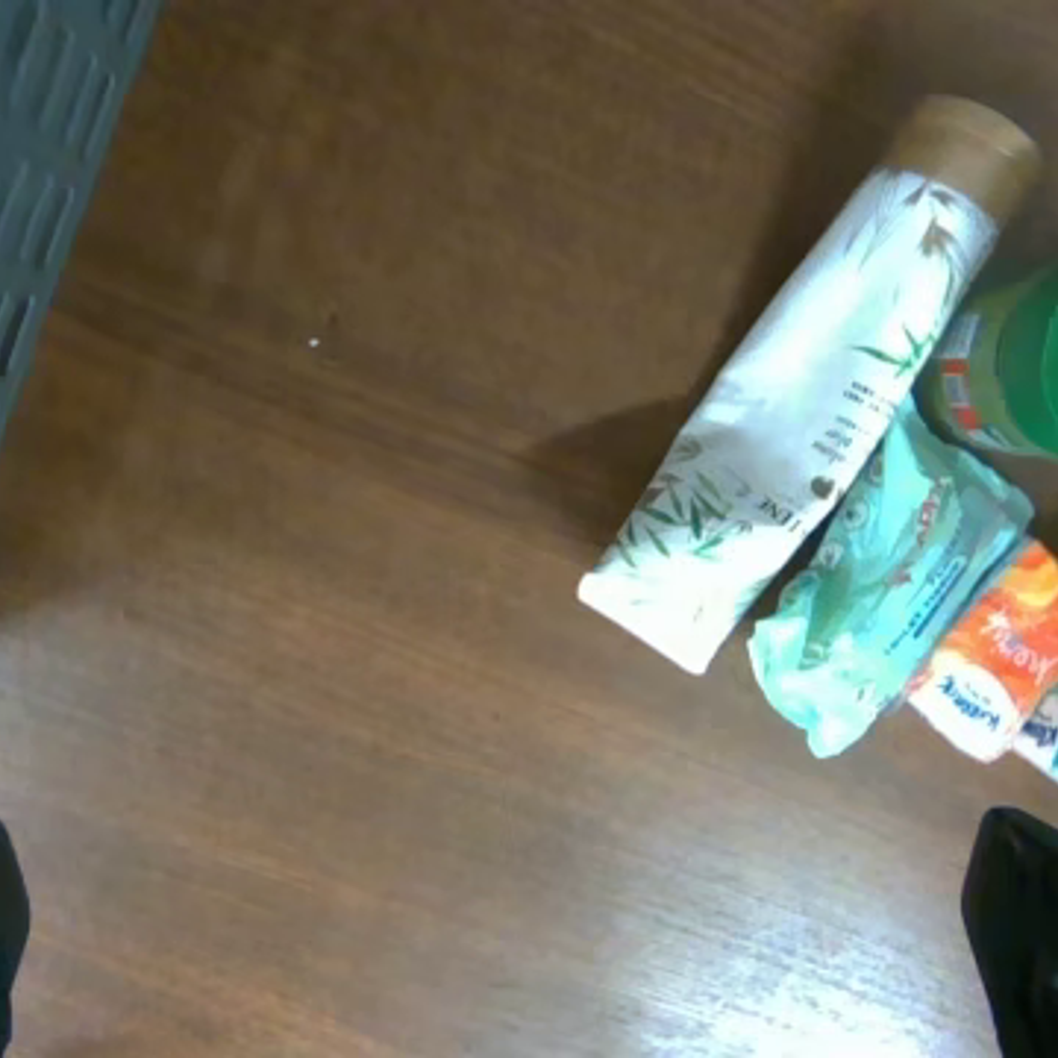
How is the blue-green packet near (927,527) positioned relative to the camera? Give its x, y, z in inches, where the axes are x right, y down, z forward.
(5.8, 0.0, 12.9)
